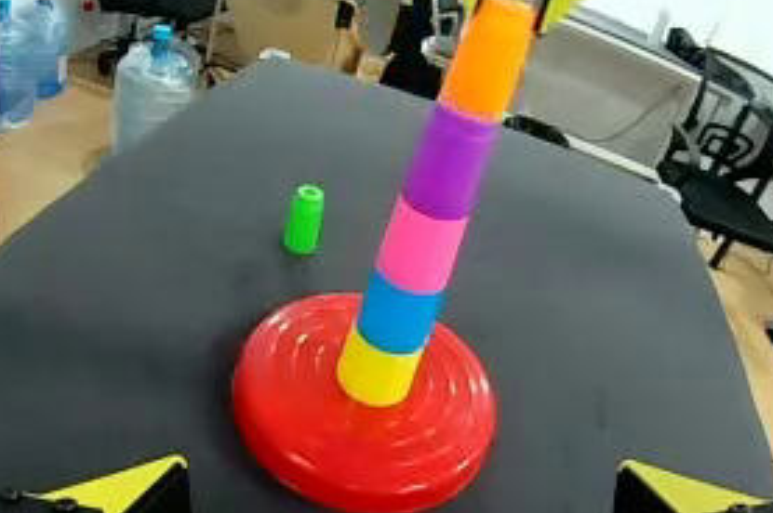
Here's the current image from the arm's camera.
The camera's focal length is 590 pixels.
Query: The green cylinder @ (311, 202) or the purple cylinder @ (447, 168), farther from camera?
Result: The green cylinder
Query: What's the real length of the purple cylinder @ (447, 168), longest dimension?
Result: 51 millimeters
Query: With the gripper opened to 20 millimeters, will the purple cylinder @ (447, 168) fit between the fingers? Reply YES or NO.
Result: NO
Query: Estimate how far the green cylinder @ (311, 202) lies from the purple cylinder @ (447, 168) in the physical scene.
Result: 231 millimeters
